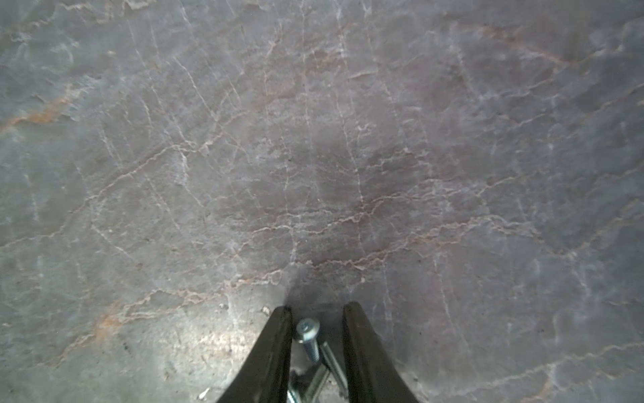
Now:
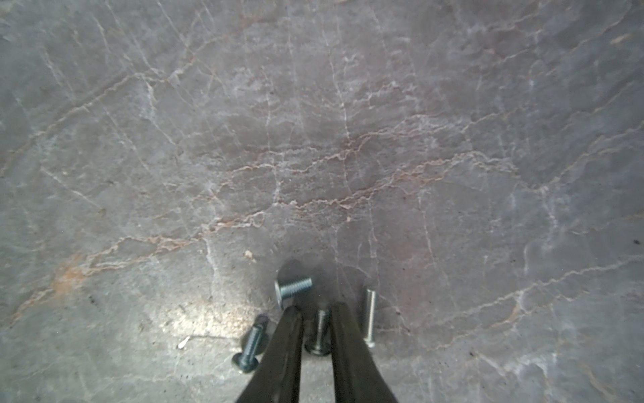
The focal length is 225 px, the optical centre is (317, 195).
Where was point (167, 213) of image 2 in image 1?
[194, 268]
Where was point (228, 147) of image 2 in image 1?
[250, 209]
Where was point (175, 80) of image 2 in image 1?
[205, 150]
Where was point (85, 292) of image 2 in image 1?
[120, 339]
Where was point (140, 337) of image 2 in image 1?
[165, 384]
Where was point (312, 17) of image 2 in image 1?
[328, 92]
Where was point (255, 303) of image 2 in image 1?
hidden
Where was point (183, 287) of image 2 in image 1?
[206, 339]
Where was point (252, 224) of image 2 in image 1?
[269, 281]
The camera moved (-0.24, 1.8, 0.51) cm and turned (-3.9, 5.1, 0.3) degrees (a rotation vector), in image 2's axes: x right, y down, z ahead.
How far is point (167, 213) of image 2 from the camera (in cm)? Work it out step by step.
Same point in image 1: (194, 268)
Lens distortion: small
Without the rotation = (194, 268) rotated by (3.9, -5.1, -0.3) degrees = (170, 256)
Disparity in y = 256 - 213 = 43 px
Pixels from centre = 256 - 195 = 61 px
Depth = (focal length * move down - pixels from centre * move ahead) / disparity = (225 * 1.8 - 61 * 0.51) / 43 = (405 - 31.11) / 43 = 373.89 / 43 = 8.7 cm
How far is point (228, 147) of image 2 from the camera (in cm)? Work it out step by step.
Same point in image 1: (250, 209)
Lens distortion: small
Without the rotation = (250, 209) rotated by (3.9, -5.1, -0.3) degrees = (228, 194)
Disparity in y = 194 - 147 = 47 px
Pixels from centre = 194 - 195 = -1 px
Depth = (focal length * move down - pixels from centre * move ahead) / disparity = (225 * 1.8 - (-1) * 0.51) / 47 = (405 - (-0.51)) / 47 = 405.51 / 47 = 8.6 cm
